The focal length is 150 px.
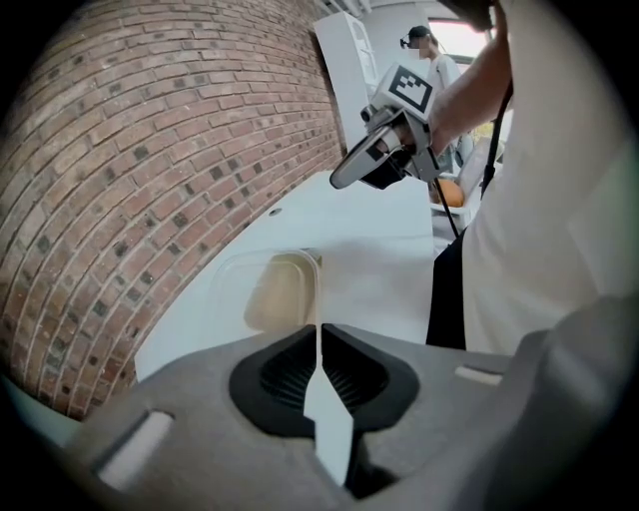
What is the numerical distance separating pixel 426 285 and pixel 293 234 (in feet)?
1.166

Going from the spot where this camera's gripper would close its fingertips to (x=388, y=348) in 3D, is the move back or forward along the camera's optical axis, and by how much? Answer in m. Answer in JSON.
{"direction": "back", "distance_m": 0.041}

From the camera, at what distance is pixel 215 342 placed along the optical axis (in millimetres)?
240

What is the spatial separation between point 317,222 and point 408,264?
0.283 meters

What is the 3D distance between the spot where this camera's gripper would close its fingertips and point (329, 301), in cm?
14.8

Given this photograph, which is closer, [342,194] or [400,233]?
[400,233]

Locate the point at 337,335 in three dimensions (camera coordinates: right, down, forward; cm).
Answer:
(1.1, 5.3, 8.9)

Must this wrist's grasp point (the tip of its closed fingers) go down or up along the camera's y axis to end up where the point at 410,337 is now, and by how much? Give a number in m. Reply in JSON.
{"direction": "down", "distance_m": 0.066}

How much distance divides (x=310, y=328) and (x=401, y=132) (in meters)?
0.234

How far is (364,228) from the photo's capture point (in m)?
0.371

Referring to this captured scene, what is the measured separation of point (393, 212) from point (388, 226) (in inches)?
2.66

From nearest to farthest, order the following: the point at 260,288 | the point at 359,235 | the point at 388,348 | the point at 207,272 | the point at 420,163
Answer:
the point at 388,348, the point at 420,163, the point at 260,288, the point at 359,235, the point at 207,272

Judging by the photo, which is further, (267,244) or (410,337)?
(267,244)

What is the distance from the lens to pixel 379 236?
0.338m

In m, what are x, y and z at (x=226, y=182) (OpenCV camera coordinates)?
(-0.340, -0.259, 0.462)

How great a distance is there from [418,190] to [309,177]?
0.642 meters

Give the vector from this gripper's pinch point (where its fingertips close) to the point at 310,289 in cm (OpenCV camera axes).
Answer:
(-2.7, 1.3, 16.1)

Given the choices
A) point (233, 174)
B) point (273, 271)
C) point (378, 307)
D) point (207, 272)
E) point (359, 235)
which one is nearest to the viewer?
point (378, 307)

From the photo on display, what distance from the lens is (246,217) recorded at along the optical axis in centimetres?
56.6

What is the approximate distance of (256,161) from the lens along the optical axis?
54.5 cm

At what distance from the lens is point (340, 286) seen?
0.888 ft

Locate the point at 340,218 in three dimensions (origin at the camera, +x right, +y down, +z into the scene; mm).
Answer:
(60, -105, 432)

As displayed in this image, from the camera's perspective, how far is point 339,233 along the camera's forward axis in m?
0.382

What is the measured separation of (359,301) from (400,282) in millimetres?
80

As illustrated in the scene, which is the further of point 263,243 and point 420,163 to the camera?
point 263,243

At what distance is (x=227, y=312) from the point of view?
0.288 m

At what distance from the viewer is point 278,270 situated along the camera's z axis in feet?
1.020
